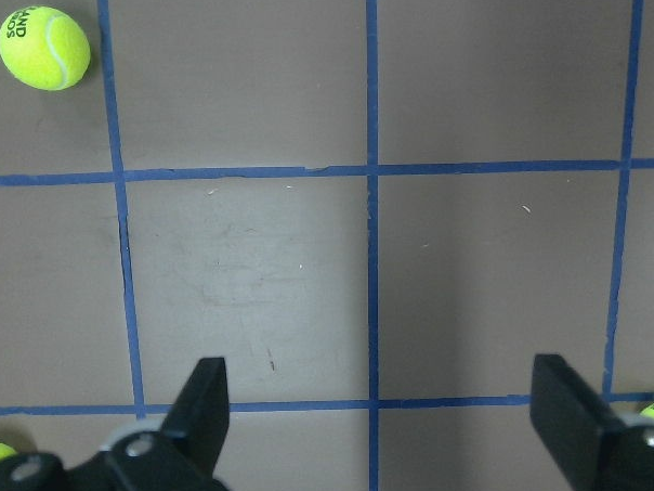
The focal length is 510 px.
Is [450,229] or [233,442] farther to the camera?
[233,442]

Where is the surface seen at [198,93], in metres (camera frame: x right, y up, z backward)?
(-0.117, 0.139, -0.467)

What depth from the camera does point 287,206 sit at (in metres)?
0.485

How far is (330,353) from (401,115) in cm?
24.2

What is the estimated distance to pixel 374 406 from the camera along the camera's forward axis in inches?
20.49

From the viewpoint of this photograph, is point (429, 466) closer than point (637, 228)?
No

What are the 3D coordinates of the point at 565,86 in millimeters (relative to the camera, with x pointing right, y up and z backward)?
(220, 147, -459)

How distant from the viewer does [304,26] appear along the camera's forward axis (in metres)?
0.455

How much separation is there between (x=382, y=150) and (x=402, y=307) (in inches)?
6.09

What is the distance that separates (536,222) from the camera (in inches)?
19.00

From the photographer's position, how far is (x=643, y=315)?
19.60 inches

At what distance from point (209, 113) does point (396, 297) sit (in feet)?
0.818

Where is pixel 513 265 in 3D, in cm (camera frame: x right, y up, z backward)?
(18.3, -1.9, -49.0)

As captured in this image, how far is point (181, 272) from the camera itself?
49.8cm

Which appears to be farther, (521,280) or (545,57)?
(521,280)

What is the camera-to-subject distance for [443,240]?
0.487 m

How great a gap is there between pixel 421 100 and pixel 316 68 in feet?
0.329

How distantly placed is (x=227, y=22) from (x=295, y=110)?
96 millimetres

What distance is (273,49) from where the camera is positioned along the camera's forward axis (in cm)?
45.9

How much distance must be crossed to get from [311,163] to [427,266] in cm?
15.0

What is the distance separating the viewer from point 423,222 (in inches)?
19.08
